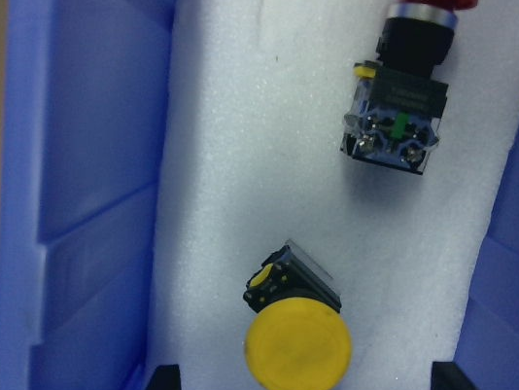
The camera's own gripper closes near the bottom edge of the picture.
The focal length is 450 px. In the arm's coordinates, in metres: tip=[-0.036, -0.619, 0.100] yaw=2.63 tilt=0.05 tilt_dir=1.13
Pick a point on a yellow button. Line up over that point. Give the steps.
Yellow button: at (298, 341)
Where the gripper would land: (302, 377)
Error right in the image ≈ -0.001 m
Error up in the image ≈ 0.014 m
Image right, in the arm's axes = (cos(yaw), sin(yaw)) = (cos(2.63), sin(2.63)) = (-0.872, 0.490)
Image up, in the arm's axes = (-sin(yaw), cos(yaw)) = (-0.490, -0.872)
Move = error right × image right + error up × image up = -0.001 × (-0.872, 0.490) + 0.014 × (-0.490, -0.872) = (-0.006, -0.013) m
Goal = tip + move = (-0.036, -0.619) + (-0.006, -0.013) = (-0.042, -0.632) m
Distance to move = √((-0.006)² + (-0.013)²) = 0.014 m
Lined up before moving (within 0.02 m)? 0.014 < 0.02, so yes
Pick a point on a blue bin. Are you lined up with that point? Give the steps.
Blue bin: at (88, 45)
Where the gripper would land: (302, 377)
Error right in the image ≈ -0.065 m
Error up in the image ≈ 0.114 m
Image right, in the arm's axes = (cos(yaw), sin(yaw)) = (cos(2.63), sin(2.63)) = (-0.872, 0.490)
Image up, in the arm's axes = (-sin(yaw), cos(yaw)) = (-0.490, -0.872)
Move = error right × image right + error up × image up = -0.065 × (-0.872, 0.490) + 0.114 × (-0.490, -0.872) = (0.001, -0.131) m
Goal = tip + move = (-0.036, -0.619) + (0.001, -0.131) = (-0.035, -0.750) m
Distance to move = √(0.001² + (-0.131)²) = 0.131 m
Lined up (within 0.02 m)? 0.131 ≥ 0.02, so no
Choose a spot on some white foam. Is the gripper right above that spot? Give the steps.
White foam: at (258, 176)
Where the gripper would land: (302, 377)
Error right in the image ≈ -0.017 m
Error up in the image ≈ 0.066 m
Image right, in the arm's axes = (cos(yaw), sin(yaw)) = (cos(2.63), sin(2.63)) = (-0.872, 0.490)
Image up, in the arm's axes = (-sin(yaw), cos(yaw)) = (-0.490, -0.872)
Move = error right × image right + error up × image up = -0.017 × (-0.872, 0.490) + 0.066 × (-0.490, -0.872) = (-0.018, -0.066) m
Goal = tip + move = (-0.036, -0.619) + (-0.018, -0.066) = (-0.054, -0.685) m
Distance to move = √((-0.018)² + (-0.066)²) = 0.068 m
Lined up (within 0.02 m)? 0.068 ≥ 0.02, so no
